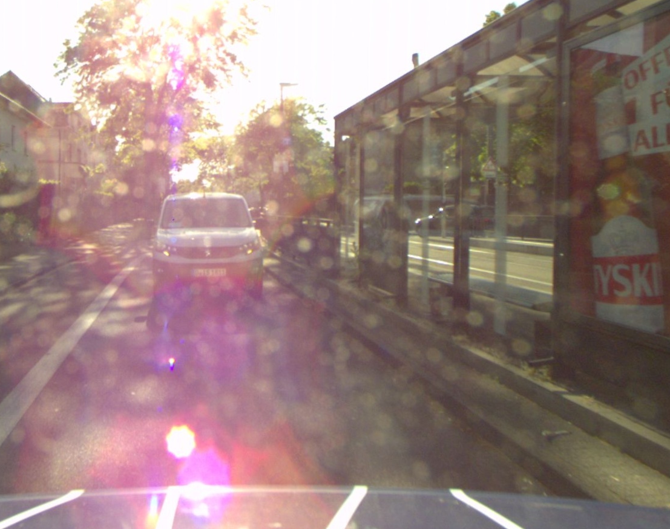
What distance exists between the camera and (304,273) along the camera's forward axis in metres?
11.2

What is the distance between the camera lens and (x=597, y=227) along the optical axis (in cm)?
395

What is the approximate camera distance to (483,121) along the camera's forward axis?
8.63m

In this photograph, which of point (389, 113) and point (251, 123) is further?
point (251, 123)

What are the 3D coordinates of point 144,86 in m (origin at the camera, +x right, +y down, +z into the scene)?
(-11.65, -10.87, 31.33)

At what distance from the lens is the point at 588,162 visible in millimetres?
3979

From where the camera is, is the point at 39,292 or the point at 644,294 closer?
the point at 644,294

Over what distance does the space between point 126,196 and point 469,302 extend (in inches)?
1935

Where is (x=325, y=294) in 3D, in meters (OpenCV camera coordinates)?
(-0.29, 0.49, 9.51)

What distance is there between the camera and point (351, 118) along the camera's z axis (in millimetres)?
8426

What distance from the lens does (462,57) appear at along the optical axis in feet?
17.2

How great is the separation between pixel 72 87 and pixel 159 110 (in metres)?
7.46

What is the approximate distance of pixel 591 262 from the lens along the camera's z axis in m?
4.01

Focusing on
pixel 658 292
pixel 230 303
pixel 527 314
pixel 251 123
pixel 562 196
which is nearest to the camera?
pixel 658 292

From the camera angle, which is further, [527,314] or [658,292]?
[527,314]

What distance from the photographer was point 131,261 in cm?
1541

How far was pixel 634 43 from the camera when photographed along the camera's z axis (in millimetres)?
3504

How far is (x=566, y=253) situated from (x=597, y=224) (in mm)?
273

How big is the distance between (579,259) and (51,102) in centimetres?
4899

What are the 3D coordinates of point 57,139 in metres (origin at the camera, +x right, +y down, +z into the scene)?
(-23.02, -10.30, 41.00)

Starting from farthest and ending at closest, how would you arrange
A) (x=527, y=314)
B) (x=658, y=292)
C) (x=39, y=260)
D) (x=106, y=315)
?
(x=39, y=260)
(x=106, y=315)
(x=527, y=314)
(x=658, y=292)

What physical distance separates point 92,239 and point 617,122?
22.3m

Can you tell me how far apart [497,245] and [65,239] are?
66.6 ft
